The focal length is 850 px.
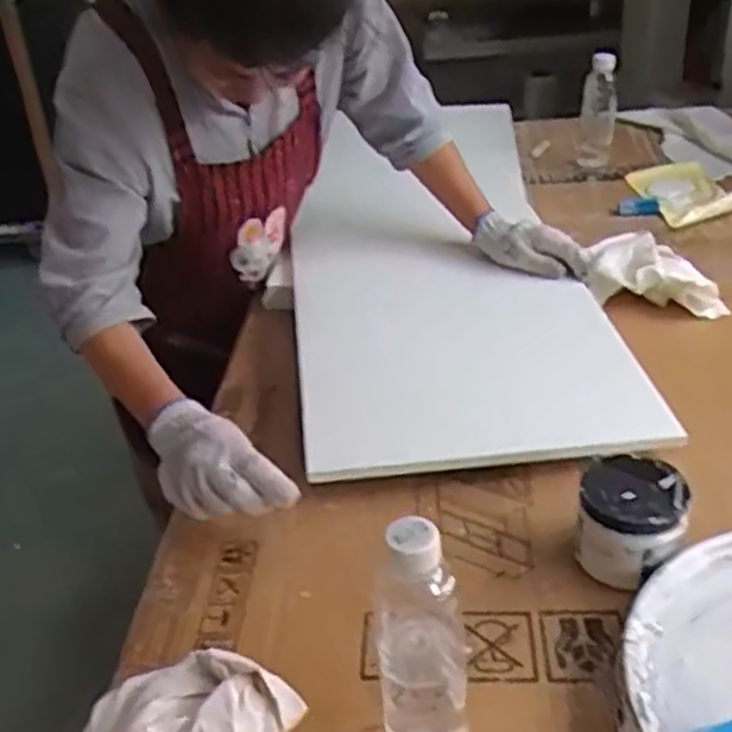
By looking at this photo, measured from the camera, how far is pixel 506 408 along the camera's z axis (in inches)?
44.64

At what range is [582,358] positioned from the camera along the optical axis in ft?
3.428

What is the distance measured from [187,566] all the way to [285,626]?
10.7cm

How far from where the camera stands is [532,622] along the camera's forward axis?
2.154ft

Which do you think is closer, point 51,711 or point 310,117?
point 310,117

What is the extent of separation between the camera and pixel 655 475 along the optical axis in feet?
2.204

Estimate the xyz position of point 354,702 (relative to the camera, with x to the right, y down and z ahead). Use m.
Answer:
(-0.008, 0.240, 0.609)

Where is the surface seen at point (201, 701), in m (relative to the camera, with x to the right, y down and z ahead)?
(-0.110, 0.225, 0.570)

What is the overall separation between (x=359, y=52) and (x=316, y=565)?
553 millimetres

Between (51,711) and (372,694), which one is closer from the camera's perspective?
(372,694)

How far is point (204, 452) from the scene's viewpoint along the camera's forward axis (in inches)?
27.79

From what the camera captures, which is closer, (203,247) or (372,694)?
(372,694)

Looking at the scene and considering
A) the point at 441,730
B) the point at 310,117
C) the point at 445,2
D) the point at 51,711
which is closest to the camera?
the point at 441,730

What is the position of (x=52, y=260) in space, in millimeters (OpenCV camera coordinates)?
(-306, -103, 827)

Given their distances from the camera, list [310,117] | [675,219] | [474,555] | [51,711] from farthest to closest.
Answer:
1. [51,711]
2. [675,219]
3. [310,117]
4. [474,555]

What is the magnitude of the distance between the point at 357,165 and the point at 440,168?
105mm

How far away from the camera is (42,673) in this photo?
1.544m

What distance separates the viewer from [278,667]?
0.646 metres

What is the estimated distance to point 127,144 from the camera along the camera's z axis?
79.7 centimetres

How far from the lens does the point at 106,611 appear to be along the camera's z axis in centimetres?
158.0

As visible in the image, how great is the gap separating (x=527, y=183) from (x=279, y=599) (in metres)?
0.850

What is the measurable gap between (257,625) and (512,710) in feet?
0.672

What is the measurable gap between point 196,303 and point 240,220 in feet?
0.539
